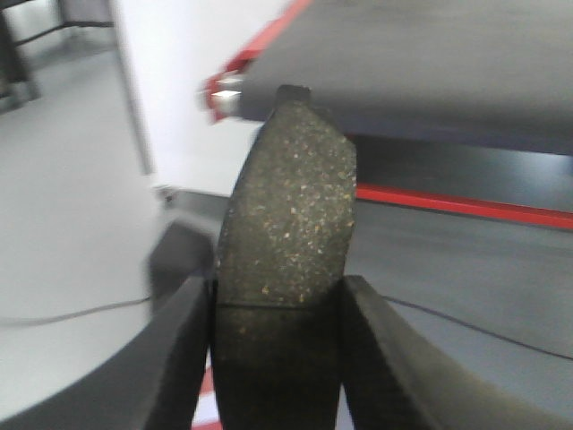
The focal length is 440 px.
- For the spot at pixel (54,100) and the spot at pixel (503,320), which is farther from the camera?
- the spot at pixel (54,100)
- Which would the camera see as farther away: the spot at pixel (102,232) or the spot at pixel (246,85)?
- the spot at pixel (102,232)
- The spot at pixel (171,160) or the spot at pixel (273,272): which one is farther away from the camera?
- the spot at pixel (171,160)
- Need depth of the spot at pixel (295,281) from the camera. (in meters)
- about 0.11m
